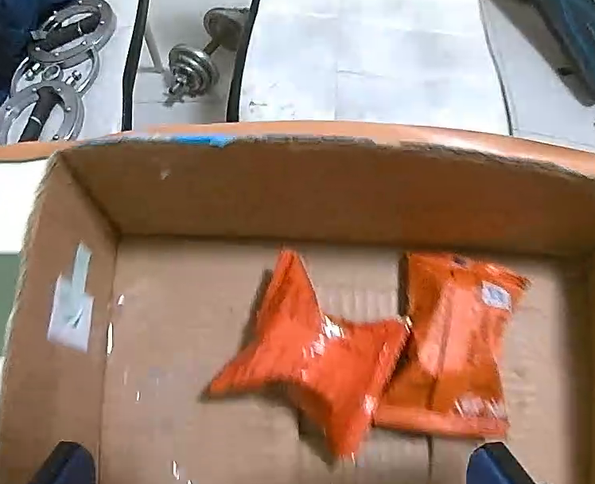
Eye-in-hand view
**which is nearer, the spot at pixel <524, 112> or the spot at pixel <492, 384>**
spot at pixel <492, 384>

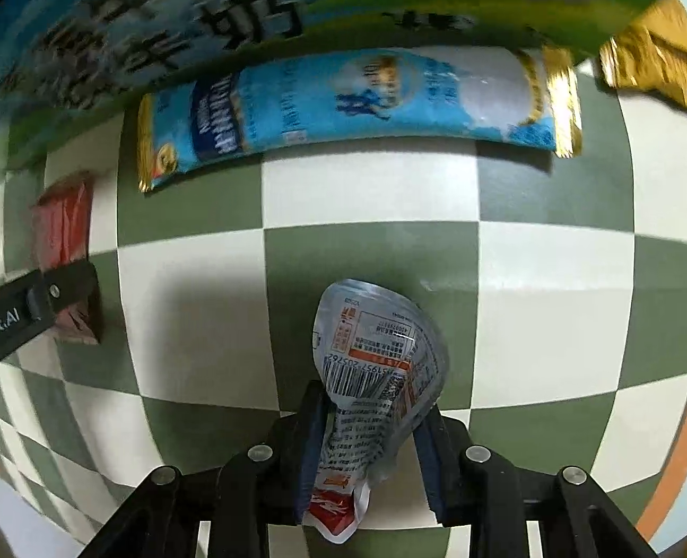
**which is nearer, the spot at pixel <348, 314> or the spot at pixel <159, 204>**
spot at pixel <348, 314>

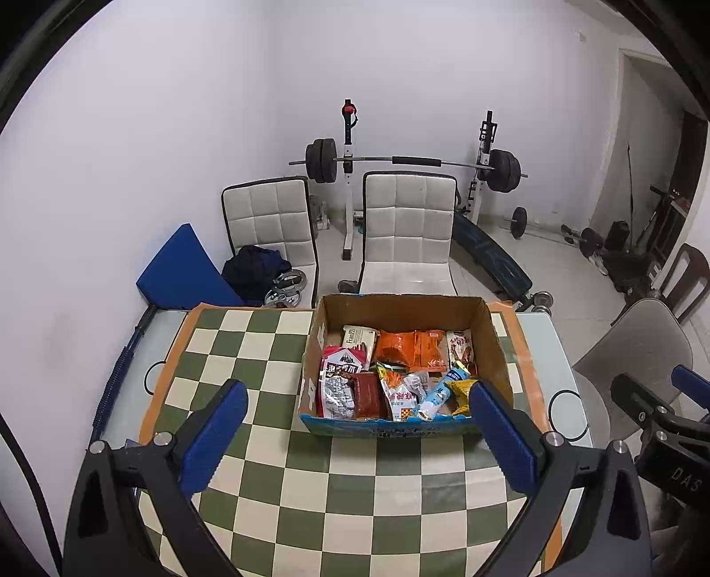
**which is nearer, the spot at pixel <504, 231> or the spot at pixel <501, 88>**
spot at pixel <501, 88>

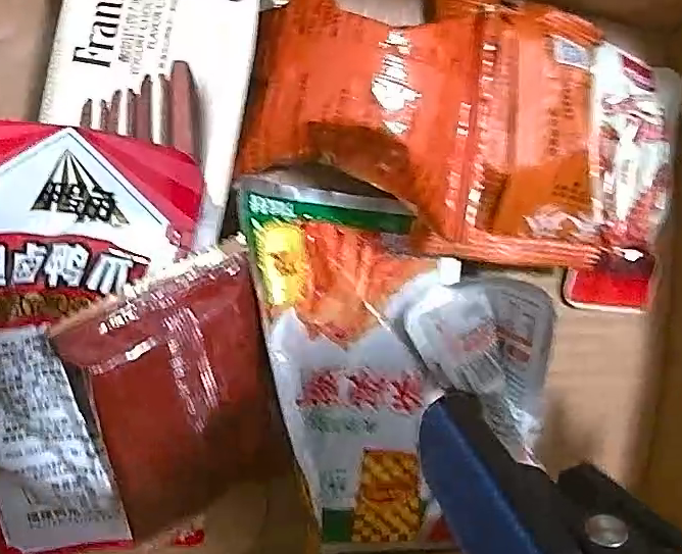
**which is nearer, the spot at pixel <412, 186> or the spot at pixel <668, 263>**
spot at pixel <412, 186>

